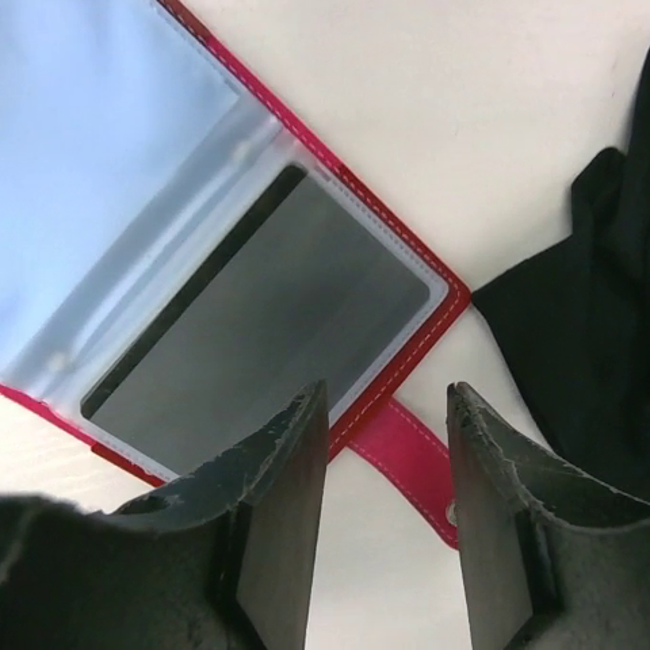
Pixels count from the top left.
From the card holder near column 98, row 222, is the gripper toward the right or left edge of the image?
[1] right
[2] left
1
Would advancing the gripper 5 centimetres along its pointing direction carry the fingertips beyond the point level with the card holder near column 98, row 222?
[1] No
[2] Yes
2
